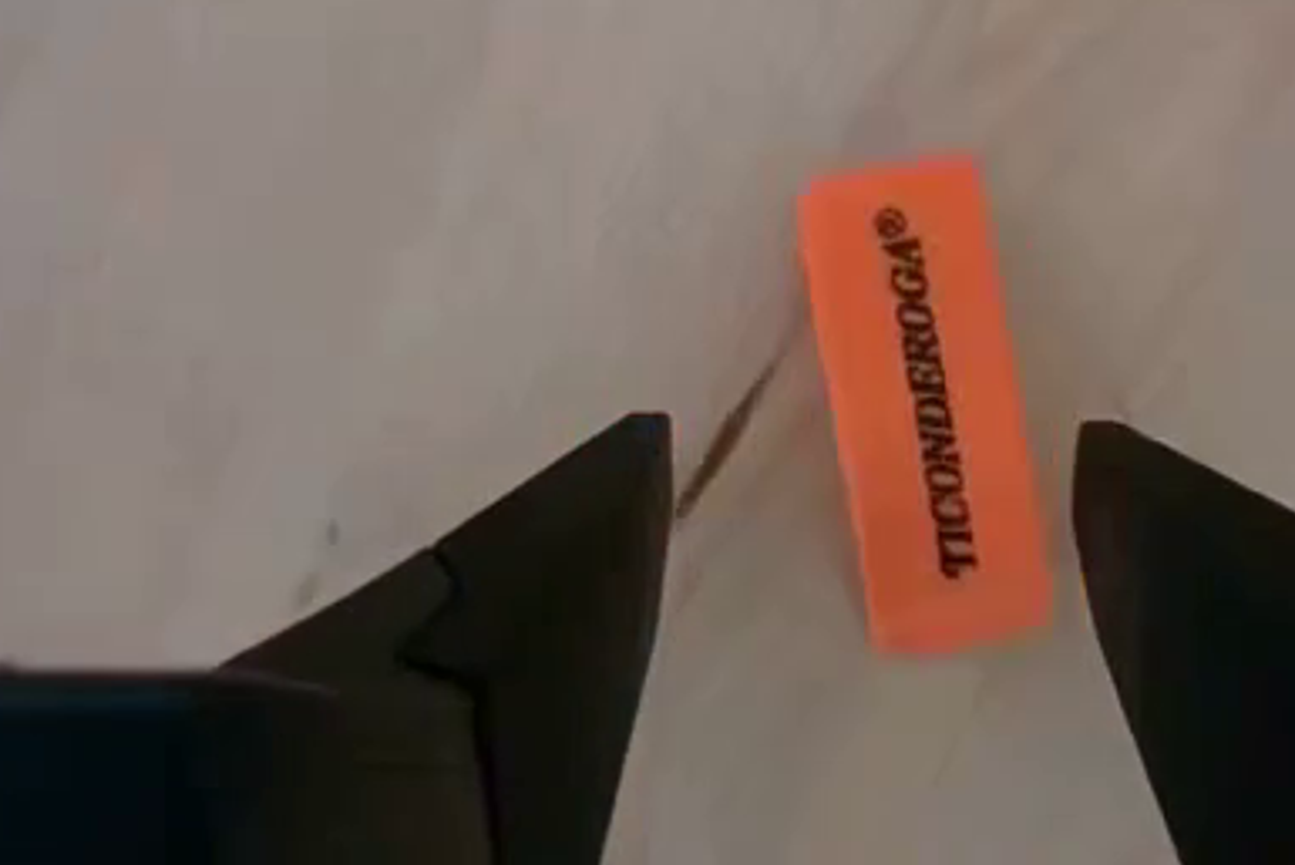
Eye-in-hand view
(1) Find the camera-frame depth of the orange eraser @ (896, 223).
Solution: 12.7cm
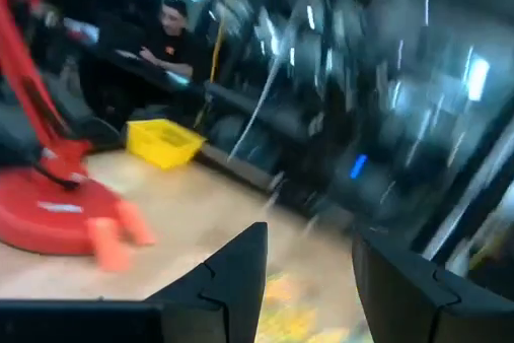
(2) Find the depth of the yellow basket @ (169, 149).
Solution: 64.1cm
